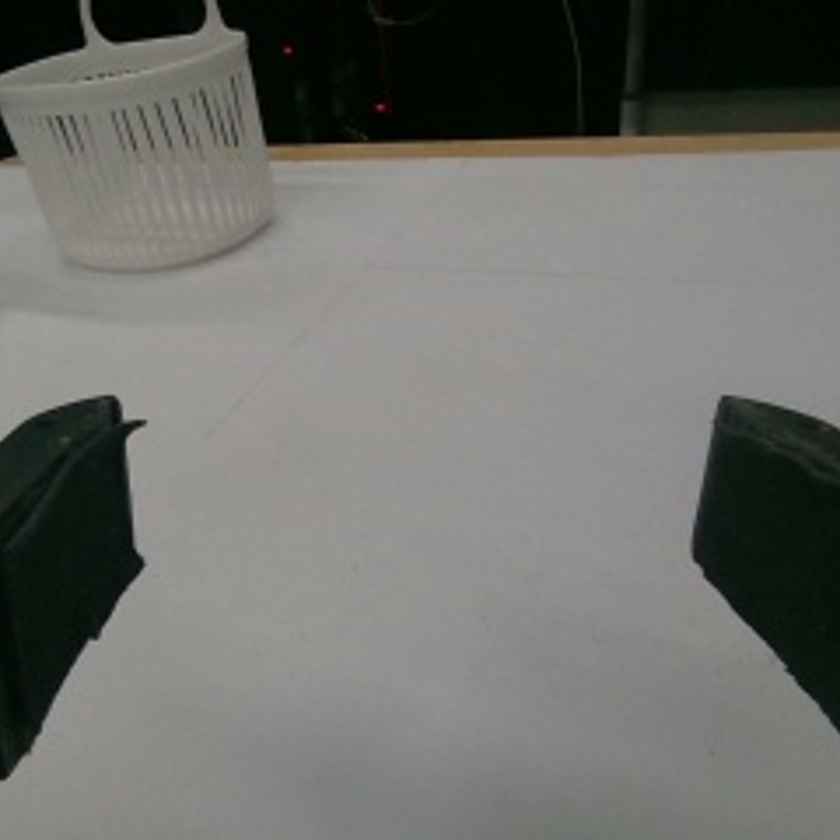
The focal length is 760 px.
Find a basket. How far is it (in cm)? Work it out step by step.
Position in the image: (127, 113)
Edges: (20, 153), (257, 109)
Apparent size = √((257 − 20)² + (153 − 109)²) = 241 px
True size ≈ 11.7 cm
Distance from the camera = focal length × true size ÷ apparent size = 760 × 11.7 ÷ 241 = 36.9 cm
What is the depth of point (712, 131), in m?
1.532
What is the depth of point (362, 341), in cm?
29.6
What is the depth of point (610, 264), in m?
0.317
